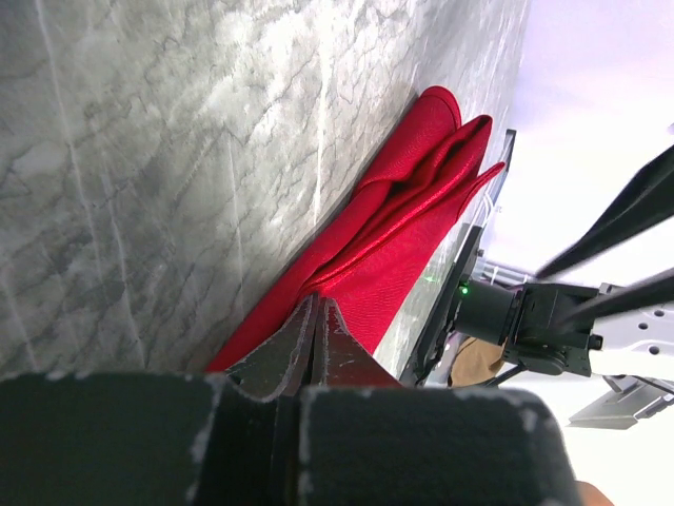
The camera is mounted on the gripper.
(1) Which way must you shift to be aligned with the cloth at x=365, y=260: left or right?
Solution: right
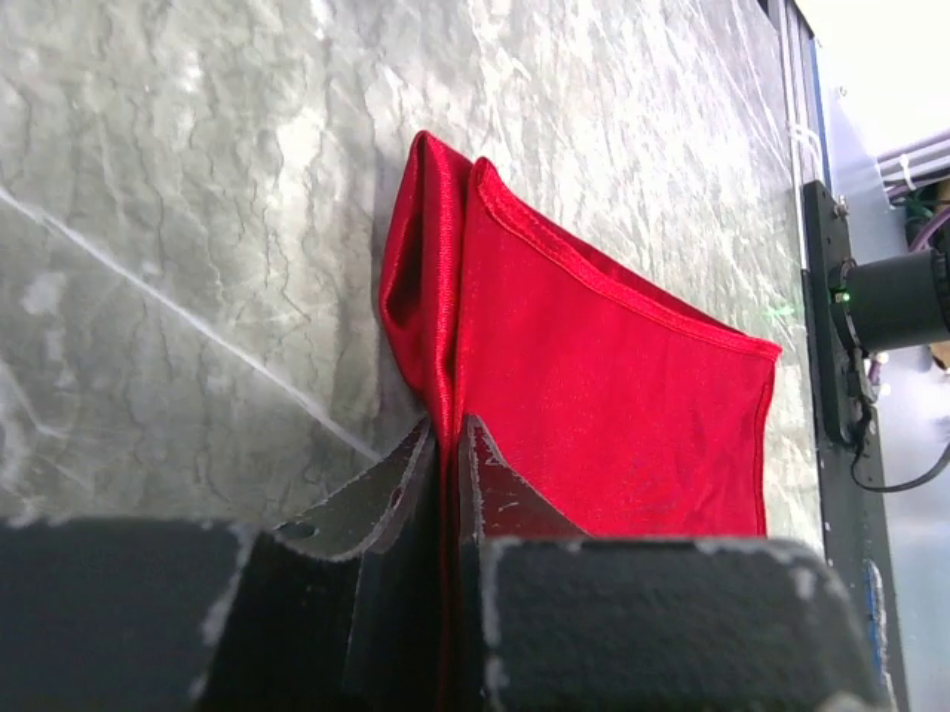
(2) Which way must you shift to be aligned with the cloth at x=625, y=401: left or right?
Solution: right
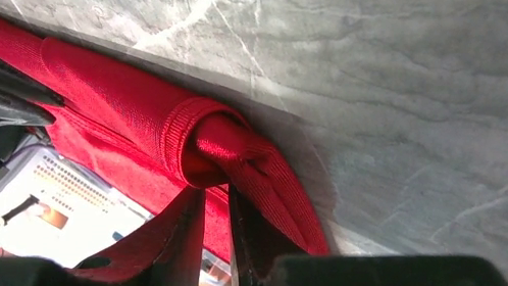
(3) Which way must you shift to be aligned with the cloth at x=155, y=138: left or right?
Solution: left
